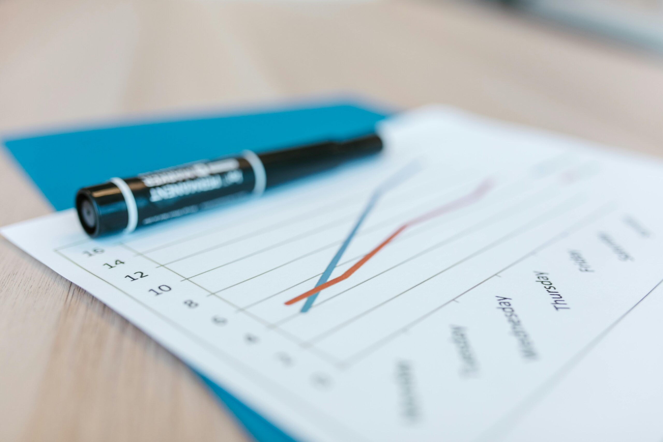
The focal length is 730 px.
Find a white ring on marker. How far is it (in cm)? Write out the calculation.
Location: (129, 203)
Edge pixels: (120, 178), (135, 229)
Apparent size = sqrt((135 - 120)**2 + (229 - 178)**2) = 53 px
Physical size ~ 1.6 cm
Distance from the camera = focal length * physical size / apparent size = 730 * 1.6 / 53 = 22.0 cm
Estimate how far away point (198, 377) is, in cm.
17.8
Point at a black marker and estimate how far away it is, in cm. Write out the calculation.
Location: (206, 184)
Edge pixels: (79, 216), (381, 142)
Apparent size = sqrt((381 - 79)**2 + (216 - 142)**2) = 311 px
Physical size ~ 10.3 cm
Distance from the camera = focal length * physical size / apparent size = 730 * 10.3 / 311 = 24.2 cm
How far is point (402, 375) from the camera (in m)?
0.175
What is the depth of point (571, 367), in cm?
18.2
